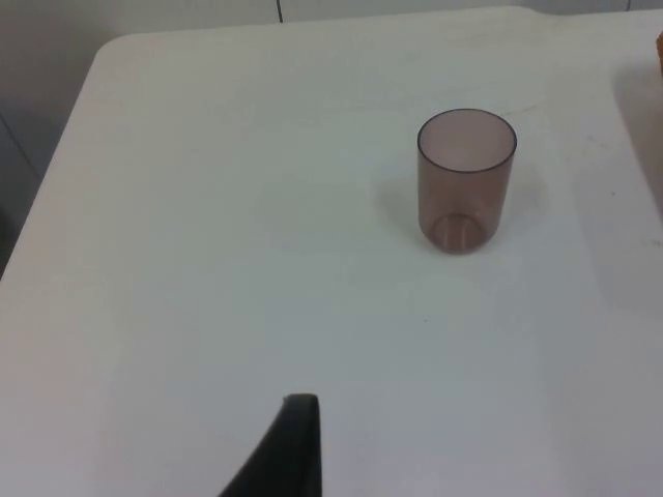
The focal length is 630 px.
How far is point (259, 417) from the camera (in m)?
0.421
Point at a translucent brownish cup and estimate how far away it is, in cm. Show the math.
Position in the image: (468, 145)
Edge pixels: (467, 109), (467, 252)
Apparent span = 252 - 109 = 143 px
Physical span ≈ 10.8 cm
Depth = focal length × physical span / apparent span = 630 × 10.8 / 143 = 47.6 cm
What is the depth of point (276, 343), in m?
0.458
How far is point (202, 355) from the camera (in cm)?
45.6
